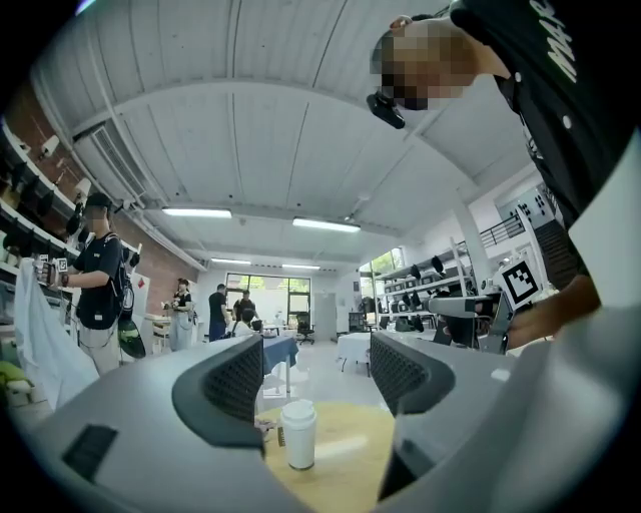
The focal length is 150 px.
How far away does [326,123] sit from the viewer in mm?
1318

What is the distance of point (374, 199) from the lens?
252.5 centimetres

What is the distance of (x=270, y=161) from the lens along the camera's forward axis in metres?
1.757

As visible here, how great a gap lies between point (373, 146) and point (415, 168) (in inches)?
30.67

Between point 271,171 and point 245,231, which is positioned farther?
point 245,231

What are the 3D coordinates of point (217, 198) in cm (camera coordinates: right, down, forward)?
(-183.4, -103.1, 230.3)

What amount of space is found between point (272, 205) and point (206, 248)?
2.827 m

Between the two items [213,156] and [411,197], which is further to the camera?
[411,197]

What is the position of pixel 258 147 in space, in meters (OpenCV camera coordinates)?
(-0.758, -1.328, 1.543)

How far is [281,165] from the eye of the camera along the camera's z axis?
1.839 m

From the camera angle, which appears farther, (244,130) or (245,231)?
(245,231)

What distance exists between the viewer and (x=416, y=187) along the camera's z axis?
2.176 metres

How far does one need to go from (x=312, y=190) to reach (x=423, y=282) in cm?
250.7

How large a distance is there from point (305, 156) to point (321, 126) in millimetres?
439

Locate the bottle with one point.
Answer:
(297, 435)

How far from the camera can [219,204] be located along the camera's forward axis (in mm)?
2425

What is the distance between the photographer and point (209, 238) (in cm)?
365.9

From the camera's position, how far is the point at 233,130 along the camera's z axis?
1.273 metres
